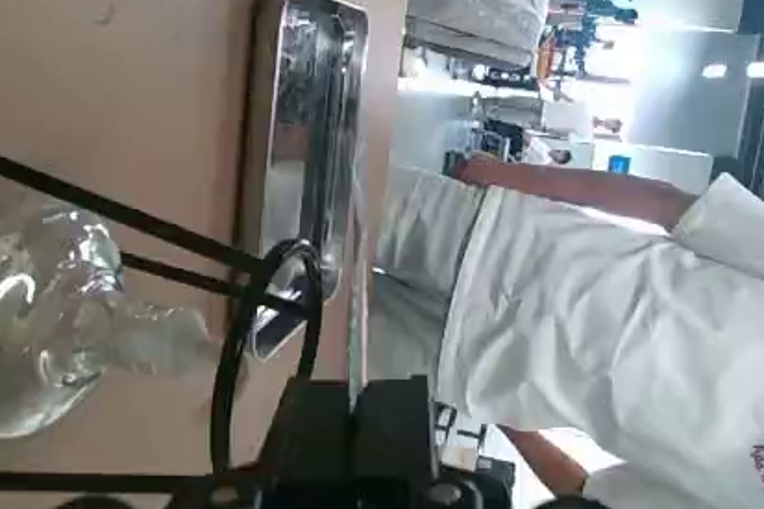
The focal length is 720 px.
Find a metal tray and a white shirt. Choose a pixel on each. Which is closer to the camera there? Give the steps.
Metal tray: pixel (309, 36), depth ≈ 56.0 cm
White shirt: pixel (703, 347), depth ≈ 94.1 cm
Comparison: 56.0 < 94.1
Answer: metal tray
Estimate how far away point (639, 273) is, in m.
0.983
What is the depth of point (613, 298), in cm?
97.6
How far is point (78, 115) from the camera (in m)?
0.306
